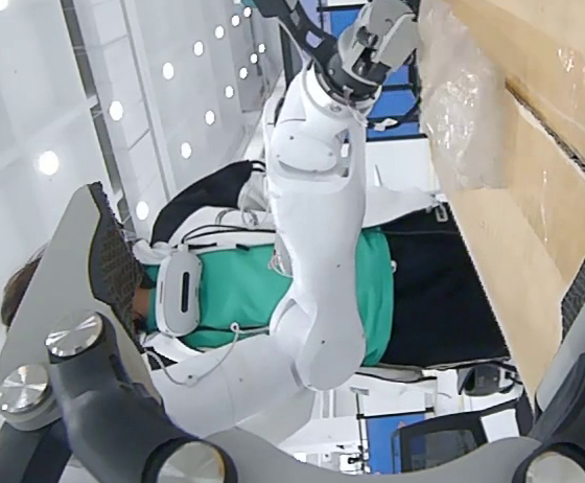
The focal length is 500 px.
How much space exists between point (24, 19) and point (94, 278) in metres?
4.696

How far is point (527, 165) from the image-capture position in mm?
177

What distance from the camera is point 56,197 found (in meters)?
4.351

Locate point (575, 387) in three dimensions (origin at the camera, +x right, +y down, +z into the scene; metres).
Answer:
(0.039, 0.022, 0.070)

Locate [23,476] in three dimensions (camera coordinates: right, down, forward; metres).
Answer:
(-0.037, 0.032, 0.084)

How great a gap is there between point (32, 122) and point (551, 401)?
4.623 m

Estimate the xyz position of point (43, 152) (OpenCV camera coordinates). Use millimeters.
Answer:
(-1925, -702, 4210)

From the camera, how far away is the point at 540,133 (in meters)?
0.157

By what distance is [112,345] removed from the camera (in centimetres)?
9.1

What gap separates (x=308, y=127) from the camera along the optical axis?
49.7 centimetres

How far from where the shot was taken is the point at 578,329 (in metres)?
0.076

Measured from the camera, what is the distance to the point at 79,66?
4465mm

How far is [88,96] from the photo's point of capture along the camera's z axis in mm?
4539

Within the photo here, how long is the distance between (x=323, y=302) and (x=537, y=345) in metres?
0.445

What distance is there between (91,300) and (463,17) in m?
0.225

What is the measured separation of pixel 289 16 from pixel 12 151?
4132mm

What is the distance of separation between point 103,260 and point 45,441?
3.4 cm

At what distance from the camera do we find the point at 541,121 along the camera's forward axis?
156 millimetres
